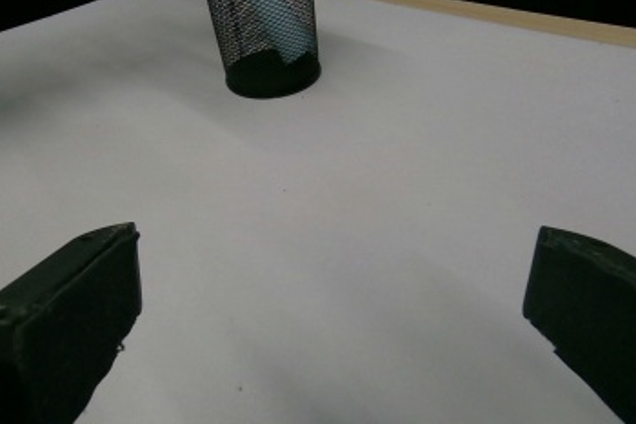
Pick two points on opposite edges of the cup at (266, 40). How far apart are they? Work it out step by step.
Real span: about 7.7 cm
Edges: (219, 44), (317, 36)
Span in pixels = sqrt((317 - 219)^2 + (44 - 36)^2) = 98 px
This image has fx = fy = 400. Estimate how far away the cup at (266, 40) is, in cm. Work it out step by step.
Distance = focal length * real span / span in pixels = 400 * 7.7 / 98 = 31.4 cm
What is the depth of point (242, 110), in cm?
30.6
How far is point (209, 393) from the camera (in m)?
0.159
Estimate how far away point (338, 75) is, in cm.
32.4
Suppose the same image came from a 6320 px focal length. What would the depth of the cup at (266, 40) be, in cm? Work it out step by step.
Distance = focal length * real span / span in pixels = 6320 * 7.7 / 98 = 496.6 cm
